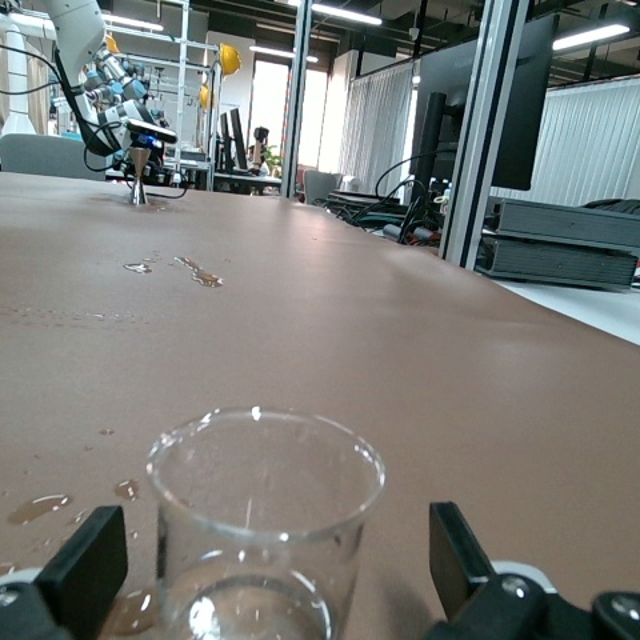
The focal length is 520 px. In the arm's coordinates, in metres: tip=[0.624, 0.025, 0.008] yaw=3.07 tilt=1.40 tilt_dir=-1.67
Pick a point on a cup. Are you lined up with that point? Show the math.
Cup: at (267, 492)
Where the gripper would land if lowered straight down: (273, 555)
Error right in the picture ~ -0.004 m
Error up in the picture ~ 0.035 m
Picture right, in the arm's axes = (cos(yaw), sin(yaw)) = (cos(3.07), sin(3.07)) = (-0.997, 0.072)
Picture up, in the arm's axes = (-sin(yaw), cos(yaw)) = (-0.072, -0.997)
Move = error right * picture right + error up * picture up = -0.004 * (-0.997, 0.072) + 0.035 * (-0.072, -0.997) = (0.001, -0.035) m
Target = tip + move = (0.624, 0.025) + (0.001, -0.035) = (0.625, -0.010) m
Distance to move = sqrt(0.001**2 + (-0.035)**2) = 0.035 m
Lined up (within 0.02 m)? 0.035 >= 0.02, so no
